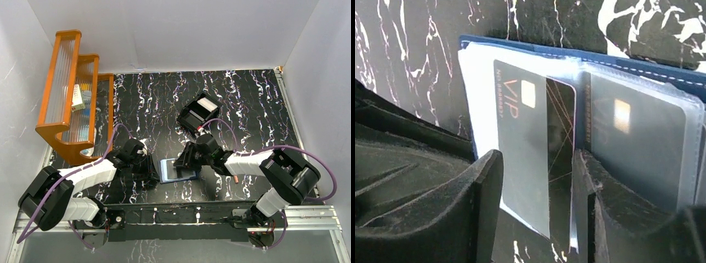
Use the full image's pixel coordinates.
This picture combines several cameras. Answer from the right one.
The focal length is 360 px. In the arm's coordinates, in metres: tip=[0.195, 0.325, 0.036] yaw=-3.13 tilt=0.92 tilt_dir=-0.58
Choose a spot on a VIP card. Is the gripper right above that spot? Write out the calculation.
VIP card: pixel (535, 137)
Spot straight below the gripper: (556, 148)
Gap right in the picture ≈ -0.013 m
Gap up in the picture ≈ 0.001 m
Picture right, in the arm's axes = (cos(yaw), sin(yaw)) = (cos(-3.13), sin(-3.13)) = (-1.000, -0.012)
Picture up, in the arm's axes = (-sin(yaw), cos(yaw)) = (0.012, -1.000)
Move = gap right × picture right + gap up × picture up = -0.013 × (-1.000, -0.012) + 0.001 × (0.012, -1.000) = (0.013, -0.001) m
New position = tip + move = (0.195, 0.325) + (0.013, -0.001) = (0.208, 0.324) m
Distance to move = √(0.013² + (-0.001)²) = 0.013 m
Lined up (within 0.02 m)? 0.013 < 0.02, so yes
